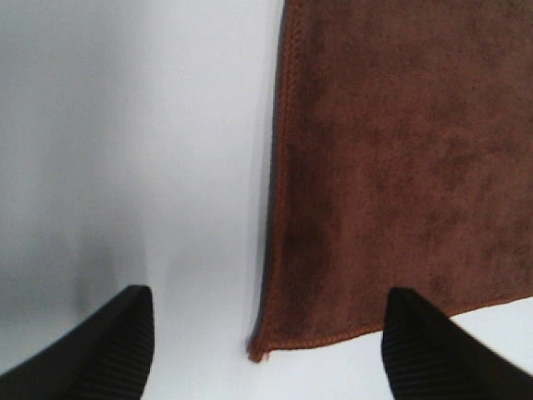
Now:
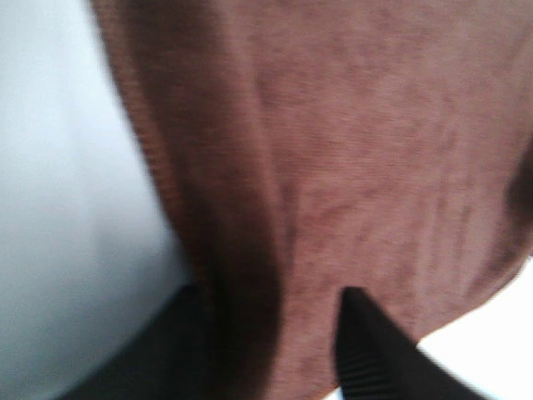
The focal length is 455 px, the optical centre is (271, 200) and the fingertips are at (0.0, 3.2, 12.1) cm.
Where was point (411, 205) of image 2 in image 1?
[530, 167]
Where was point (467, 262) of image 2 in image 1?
out of view
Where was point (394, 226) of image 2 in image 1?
[515, 182]
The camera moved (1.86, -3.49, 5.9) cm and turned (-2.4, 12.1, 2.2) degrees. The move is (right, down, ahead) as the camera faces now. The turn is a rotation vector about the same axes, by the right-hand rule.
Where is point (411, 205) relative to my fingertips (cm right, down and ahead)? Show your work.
Match in image 1: (530, 167)
Lens distortion: small
With the camera's turn undone = (530, 167) rotated by (2.4, -12.1, -2.2) degrees = (414, 144)
Parallax in y = 144 - 205 = -61 px
Pixels from centre = 144 - 200 = -56 px
Depth = (focal length × move down - pixels from centre × move ahead) / parallax = (455 × (-3.49) - (-56) × 5.9) / (-61) = (-1587.95 - (-330.4)) / (-61) = -1257.55 / (-61) = 20.6 cm
Right of the camera = (x - centre x) × depth / focal length = (411 - 271) × 20.6 / 455 = 6.3 cm
Down from the camera = (y - centre y) × depth / focal length = (205 - 200) × 20.6 / 455 = 0.2 cm
From the fingertips = (right, down, depth) - fingertips = (6.3, 0.2, 20.6) - (0.0, 3.2, 12.1) = (6.3, -3.0, 8.5) cm
Is that point where the fingertips would close? no
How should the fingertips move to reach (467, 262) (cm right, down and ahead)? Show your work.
Match in image 1: out of view, so can't triangulate
Estimated depth ≈ 26.9 cm
Right of the camera = (x - centre x) × depth / focal length = (467 - 271) × 26.9 / 455 = 11.6 cm
Down from the camera = (y - centre y) × depth / focal length = (262 - 200) × 26.9 / 455 = 3.7 cm
From the fingertips = (right, down, depth) - fingertips = (11.6, 3.7, 26.9) - (0.0, 3.2, 12.1) = (11.6, 0.5, 14.8) cm
Is that point where the fingertips would close? no
